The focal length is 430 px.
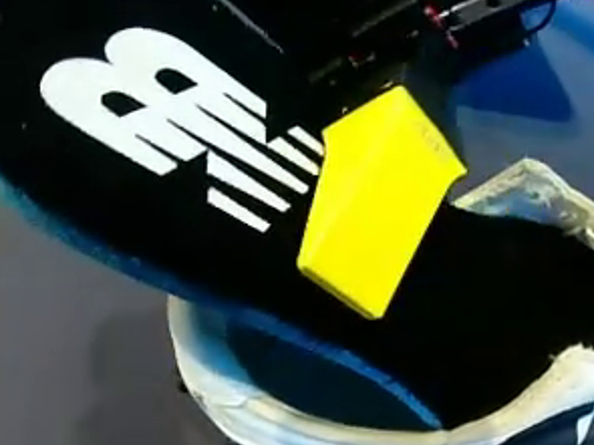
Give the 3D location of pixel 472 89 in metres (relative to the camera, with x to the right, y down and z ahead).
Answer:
(0.149, -0.128, 0.353)

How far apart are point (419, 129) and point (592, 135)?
32.5 centimetres

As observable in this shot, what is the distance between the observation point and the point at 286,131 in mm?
79

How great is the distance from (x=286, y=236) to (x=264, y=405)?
0.063m

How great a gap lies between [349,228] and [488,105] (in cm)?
32.4

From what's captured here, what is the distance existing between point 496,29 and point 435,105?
0.058 metres

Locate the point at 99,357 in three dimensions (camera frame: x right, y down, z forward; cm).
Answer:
(-12.8, 7.4, 23.9)

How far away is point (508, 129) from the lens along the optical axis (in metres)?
0.313

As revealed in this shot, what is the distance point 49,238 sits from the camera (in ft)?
1.049

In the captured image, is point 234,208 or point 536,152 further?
point 536,152

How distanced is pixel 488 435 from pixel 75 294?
278mm

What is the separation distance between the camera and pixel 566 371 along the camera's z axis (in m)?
0.086

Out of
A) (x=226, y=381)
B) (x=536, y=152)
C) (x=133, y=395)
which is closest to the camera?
(x=226, y=381)

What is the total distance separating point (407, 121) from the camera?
7.7 cm

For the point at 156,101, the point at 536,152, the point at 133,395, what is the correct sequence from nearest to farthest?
the point at 156,101 < the point at 133,395 < the point at 536,152

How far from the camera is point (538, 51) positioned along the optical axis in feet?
1.323

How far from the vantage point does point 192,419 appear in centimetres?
20.3

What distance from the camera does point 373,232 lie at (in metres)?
0.071

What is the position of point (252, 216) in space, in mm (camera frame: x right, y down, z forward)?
(-7, -1, 69)

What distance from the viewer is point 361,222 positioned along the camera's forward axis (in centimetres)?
7.1

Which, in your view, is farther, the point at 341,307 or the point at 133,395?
the point at 133,395

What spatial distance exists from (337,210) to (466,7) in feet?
0.292

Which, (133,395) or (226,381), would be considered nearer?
(226,381)
